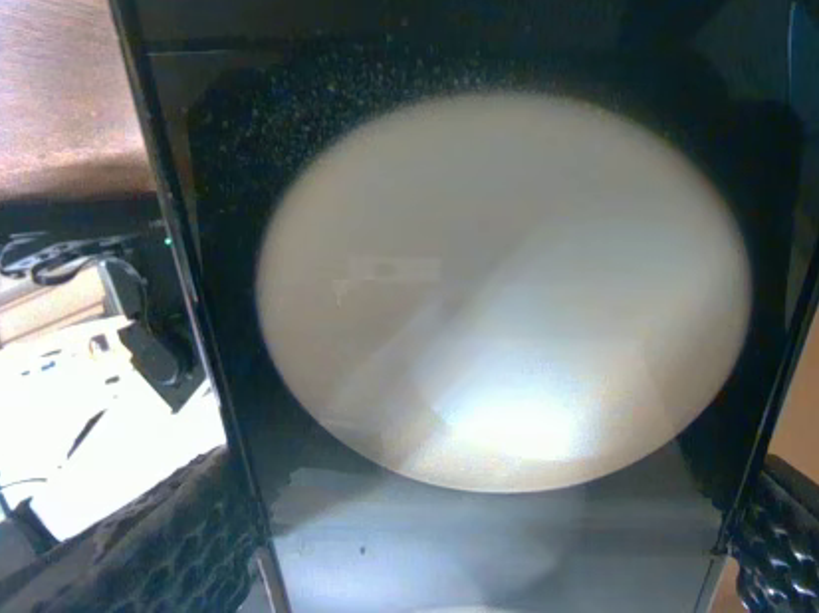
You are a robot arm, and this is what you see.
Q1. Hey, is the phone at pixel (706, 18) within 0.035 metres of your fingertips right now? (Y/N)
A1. N

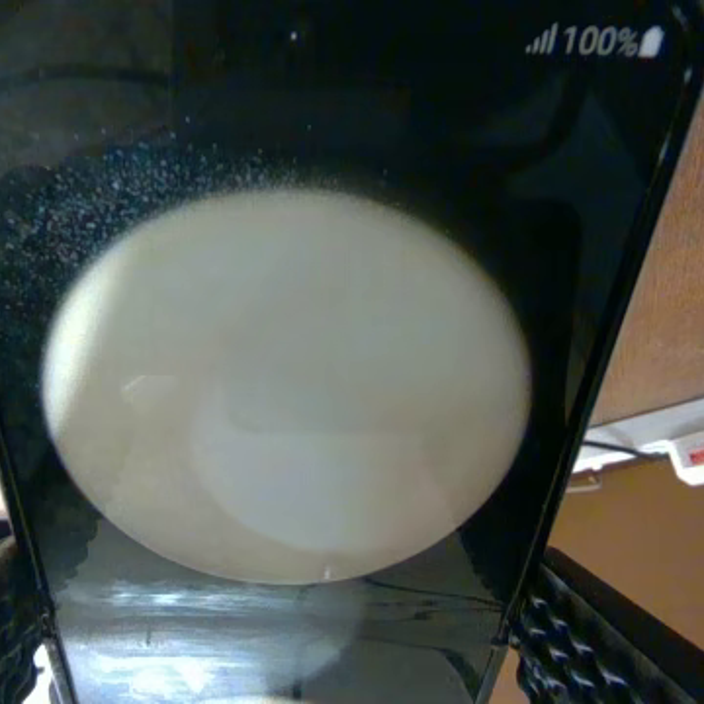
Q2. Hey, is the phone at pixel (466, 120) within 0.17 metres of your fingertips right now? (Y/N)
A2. Y

